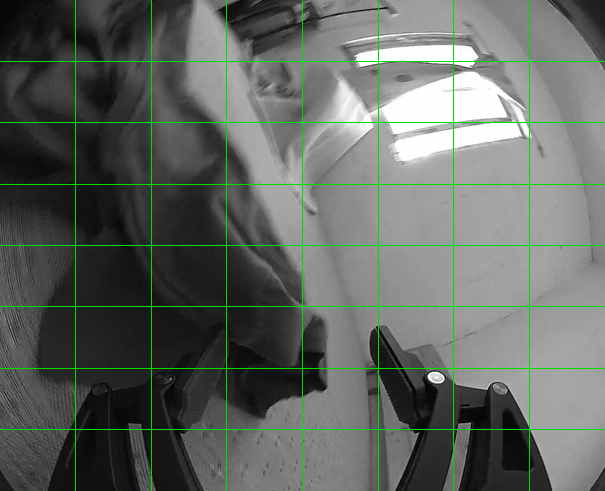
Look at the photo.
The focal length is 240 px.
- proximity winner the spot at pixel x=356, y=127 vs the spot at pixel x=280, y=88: The spot at pixel x=280, y=88.
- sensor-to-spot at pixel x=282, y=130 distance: 83.6 cm.
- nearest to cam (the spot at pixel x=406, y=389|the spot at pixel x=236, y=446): The spot at pixel x=406, y=389.
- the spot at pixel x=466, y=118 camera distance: 118.9 cm.
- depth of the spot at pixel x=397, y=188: 126.5 cm.
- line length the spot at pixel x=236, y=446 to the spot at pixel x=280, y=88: 115.0 cm.
